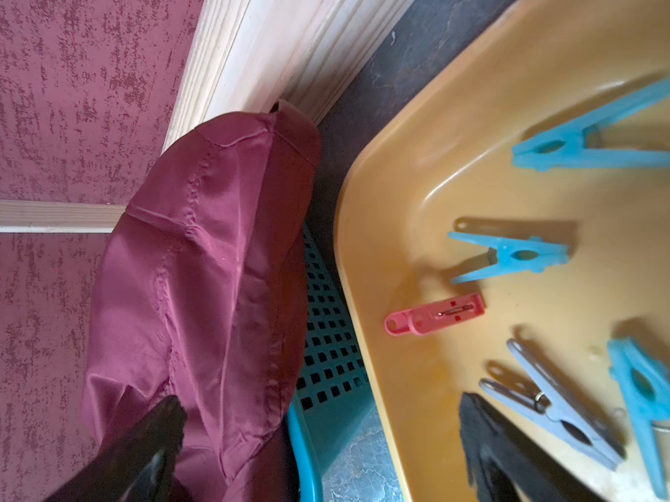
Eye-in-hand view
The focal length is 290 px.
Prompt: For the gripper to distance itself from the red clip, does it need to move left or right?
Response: Left

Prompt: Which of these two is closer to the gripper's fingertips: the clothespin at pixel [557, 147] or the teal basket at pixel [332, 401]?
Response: The teal basket

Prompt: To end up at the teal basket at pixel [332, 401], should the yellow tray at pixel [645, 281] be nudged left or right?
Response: Left

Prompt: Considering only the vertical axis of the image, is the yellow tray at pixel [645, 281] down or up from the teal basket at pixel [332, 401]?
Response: Up

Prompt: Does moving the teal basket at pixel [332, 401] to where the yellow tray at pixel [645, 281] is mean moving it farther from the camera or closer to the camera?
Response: Closer

